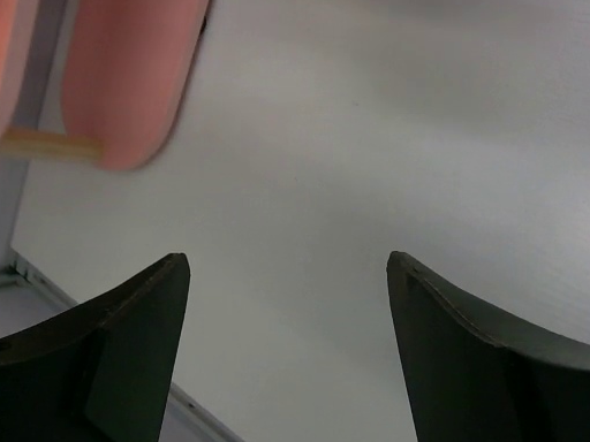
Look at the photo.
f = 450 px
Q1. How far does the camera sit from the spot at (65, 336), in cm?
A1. 8.1 centimetres

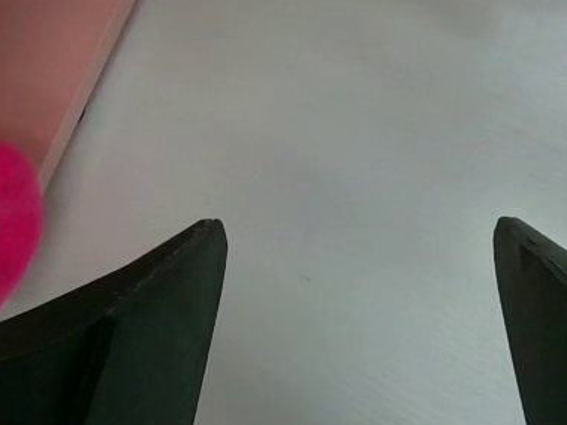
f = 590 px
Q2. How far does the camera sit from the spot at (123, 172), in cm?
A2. 40.5 centimetres

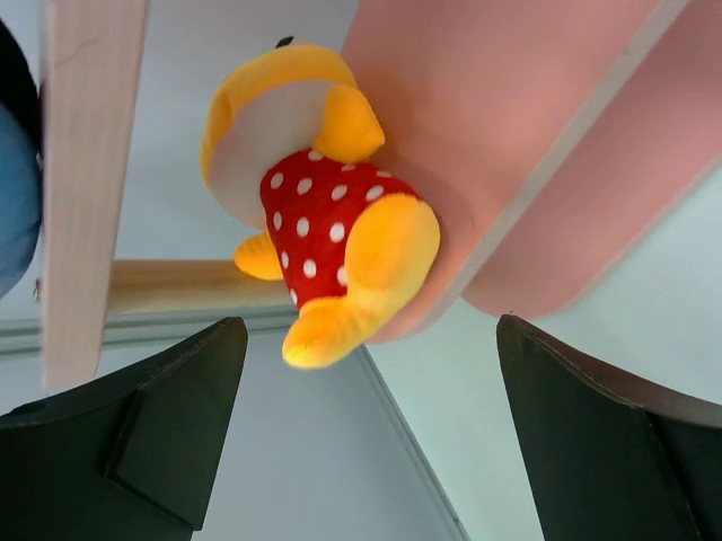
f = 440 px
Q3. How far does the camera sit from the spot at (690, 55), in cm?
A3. 27.8 centimetres

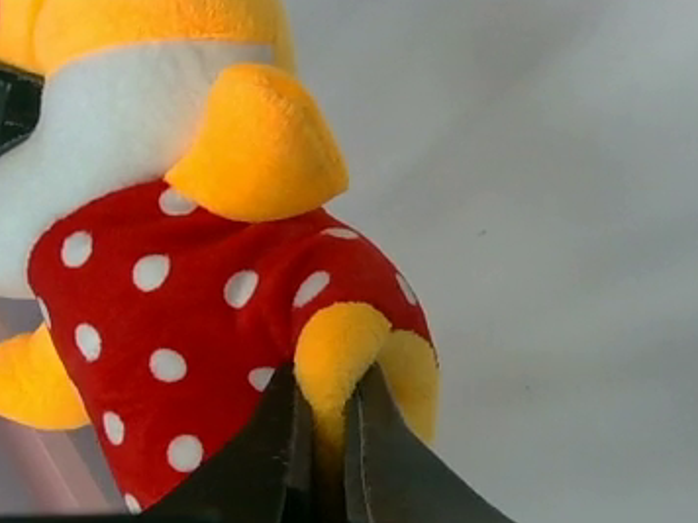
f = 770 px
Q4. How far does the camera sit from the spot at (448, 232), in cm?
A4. 38.0 centimetres

